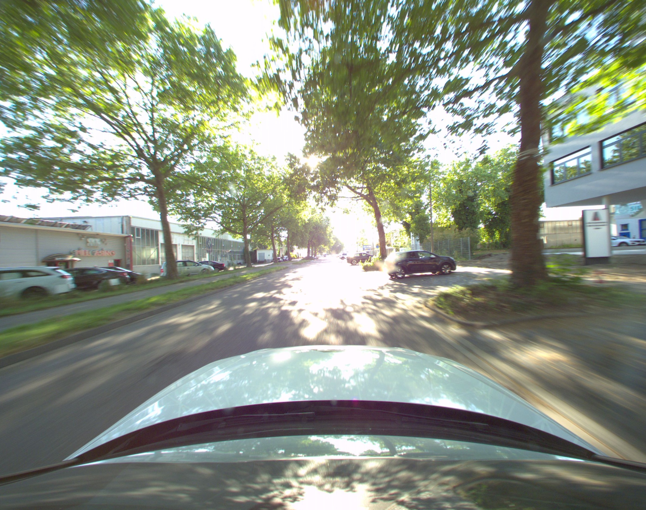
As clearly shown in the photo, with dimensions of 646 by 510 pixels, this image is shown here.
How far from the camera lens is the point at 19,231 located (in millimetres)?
19274

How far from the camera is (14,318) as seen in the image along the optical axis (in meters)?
6.05

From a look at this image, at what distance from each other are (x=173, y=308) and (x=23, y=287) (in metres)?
5.60

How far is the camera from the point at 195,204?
2445cm

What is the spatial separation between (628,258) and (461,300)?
1445cm

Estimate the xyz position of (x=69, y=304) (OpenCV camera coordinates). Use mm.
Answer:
(-8182, 1606, 7651)

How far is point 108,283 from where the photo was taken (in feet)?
37.4

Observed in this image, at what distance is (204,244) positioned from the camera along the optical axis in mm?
48137

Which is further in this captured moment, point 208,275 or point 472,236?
point 472,236

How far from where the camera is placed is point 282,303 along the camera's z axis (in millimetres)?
7277

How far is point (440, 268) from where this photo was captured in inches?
520

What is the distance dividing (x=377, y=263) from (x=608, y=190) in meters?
15.3

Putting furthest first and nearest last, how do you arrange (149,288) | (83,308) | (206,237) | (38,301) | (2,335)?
(206,237) → (149,288) → (38,301) → (83,308) → (2,335)

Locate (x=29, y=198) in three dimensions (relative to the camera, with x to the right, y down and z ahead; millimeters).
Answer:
(-13416, -2457, 10888)

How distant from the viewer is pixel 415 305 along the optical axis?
6.71 metres

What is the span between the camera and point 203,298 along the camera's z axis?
914cm

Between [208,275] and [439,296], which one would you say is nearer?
[439,296]

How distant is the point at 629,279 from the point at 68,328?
14911 millimetres

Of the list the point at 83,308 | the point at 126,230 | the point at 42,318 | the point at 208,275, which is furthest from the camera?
the point at 126,230

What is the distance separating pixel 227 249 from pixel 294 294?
54.5 m

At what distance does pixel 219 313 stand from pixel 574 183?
24.4 m

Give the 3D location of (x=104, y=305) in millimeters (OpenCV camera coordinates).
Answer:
(-6416, 1491, 6955)

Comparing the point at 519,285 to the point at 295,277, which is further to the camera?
the point at 295,277
